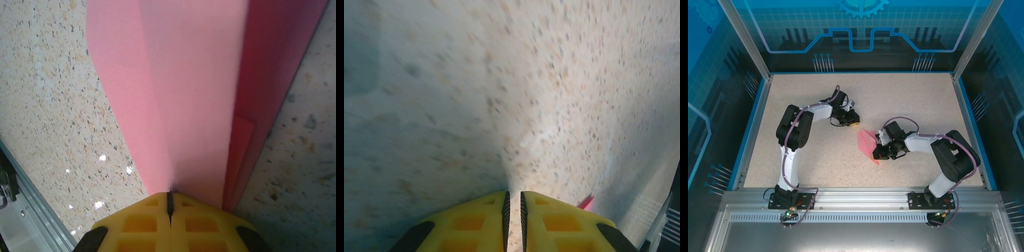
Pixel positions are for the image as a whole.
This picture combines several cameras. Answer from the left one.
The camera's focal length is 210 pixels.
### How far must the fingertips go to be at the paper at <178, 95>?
2.0 inches

